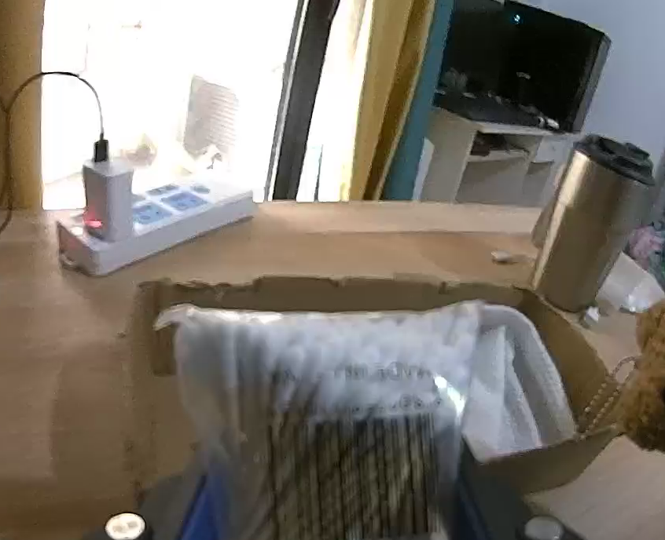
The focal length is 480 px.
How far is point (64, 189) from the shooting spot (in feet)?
6.321

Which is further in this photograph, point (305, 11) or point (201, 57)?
point (201, 57)

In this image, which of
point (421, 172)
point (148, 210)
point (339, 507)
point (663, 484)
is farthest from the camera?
point (421, 172)

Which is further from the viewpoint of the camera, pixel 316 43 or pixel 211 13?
pixel 211 13

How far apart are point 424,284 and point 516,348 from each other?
7.6cm

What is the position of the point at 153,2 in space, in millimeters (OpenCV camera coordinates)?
(-646, -999, 1490)

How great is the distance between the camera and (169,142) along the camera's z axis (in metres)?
2.128

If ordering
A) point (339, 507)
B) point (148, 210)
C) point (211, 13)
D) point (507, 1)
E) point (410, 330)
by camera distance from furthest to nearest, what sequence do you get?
point (507, 1) > point (211, 13) > point (148, 210) > point (410, 330) > point (339, 507)

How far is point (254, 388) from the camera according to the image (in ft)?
0.303

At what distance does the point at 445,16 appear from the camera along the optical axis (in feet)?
3.367

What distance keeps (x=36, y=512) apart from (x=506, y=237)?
54.4 centimetres

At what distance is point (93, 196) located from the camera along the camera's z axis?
13.22 inches

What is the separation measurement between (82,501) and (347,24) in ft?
3.670

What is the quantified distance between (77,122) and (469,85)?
1.639 metres

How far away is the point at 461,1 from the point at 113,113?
1487 mm

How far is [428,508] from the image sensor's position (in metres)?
0.092

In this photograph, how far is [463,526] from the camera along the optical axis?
0.270ft

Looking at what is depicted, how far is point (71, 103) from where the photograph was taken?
177.2 cm

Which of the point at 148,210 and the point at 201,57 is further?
the point at 201,57

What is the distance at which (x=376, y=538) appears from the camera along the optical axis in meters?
0.090

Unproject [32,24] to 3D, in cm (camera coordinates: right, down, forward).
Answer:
(-30.6, -26.4, 38.1)

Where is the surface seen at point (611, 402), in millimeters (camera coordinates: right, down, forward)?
(165, 74, 242)

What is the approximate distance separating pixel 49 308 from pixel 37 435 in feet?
0.379
